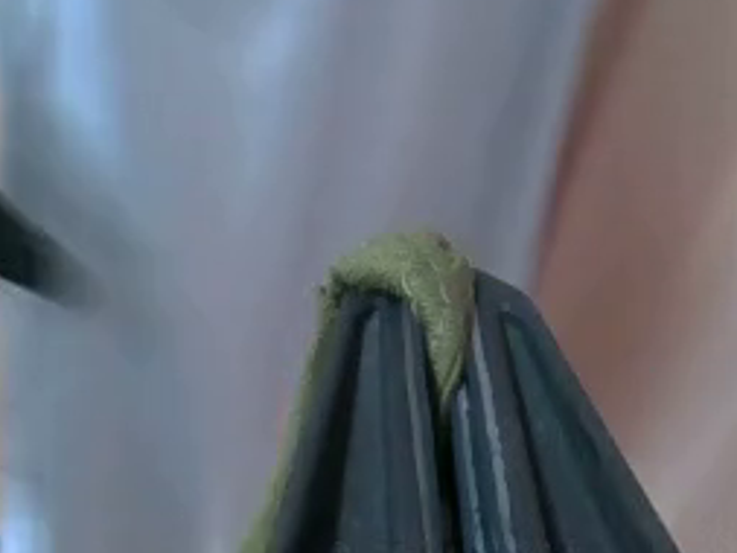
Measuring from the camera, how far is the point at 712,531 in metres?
0.67

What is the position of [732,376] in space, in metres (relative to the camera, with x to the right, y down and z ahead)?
(0.238, 0.067, 0.614)

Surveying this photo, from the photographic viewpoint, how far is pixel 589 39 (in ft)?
1.87

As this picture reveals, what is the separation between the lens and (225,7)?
0.46 metres

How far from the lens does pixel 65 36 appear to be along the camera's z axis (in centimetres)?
42.8

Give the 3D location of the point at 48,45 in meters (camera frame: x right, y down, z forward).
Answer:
(-0.143, -0.102, 0.426)

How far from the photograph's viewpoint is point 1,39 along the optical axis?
1.370 ft

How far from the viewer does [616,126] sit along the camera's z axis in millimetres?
591

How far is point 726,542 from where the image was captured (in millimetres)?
663

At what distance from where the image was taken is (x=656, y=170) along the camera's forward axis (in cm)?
59.0

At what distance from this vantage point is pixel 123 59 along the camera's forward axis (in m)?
0.45
